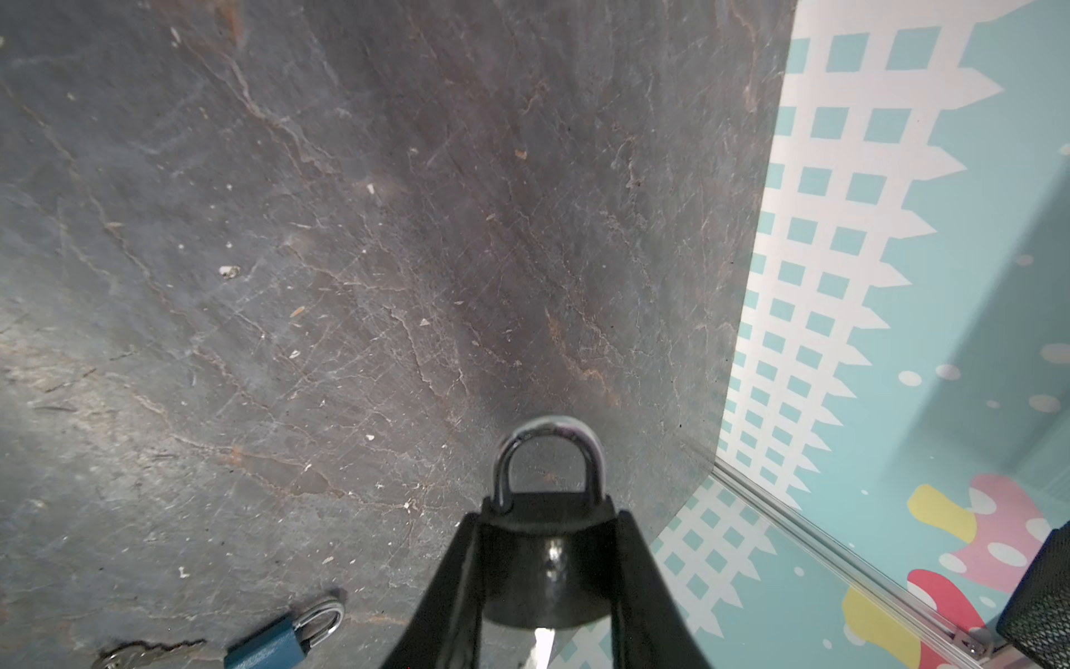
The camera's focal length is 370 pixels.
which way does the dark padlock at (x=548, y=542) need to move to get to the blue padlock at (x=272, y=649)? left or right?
Left
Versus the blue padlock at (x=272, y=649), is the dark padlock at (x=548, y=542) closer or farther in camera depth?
Closer
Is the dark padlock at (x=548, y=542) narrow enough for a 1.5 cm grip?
No
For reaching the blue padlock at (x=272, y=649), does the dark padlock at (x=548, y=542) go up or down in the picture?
Down
